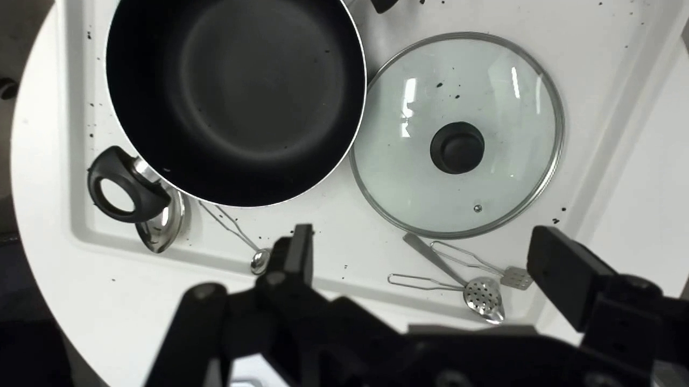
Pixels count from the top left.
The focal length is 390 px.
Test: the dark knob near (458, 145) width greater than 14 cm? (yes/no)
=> no
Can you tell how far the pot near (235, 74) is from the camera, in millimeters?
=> Along the camera's viewing axis, the pot near (235, 74) is 475 mm out.
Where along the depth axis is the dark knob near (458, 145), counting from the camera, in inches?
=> The dark knob near (458, 145) has a depth from the camera of 17.3 in.
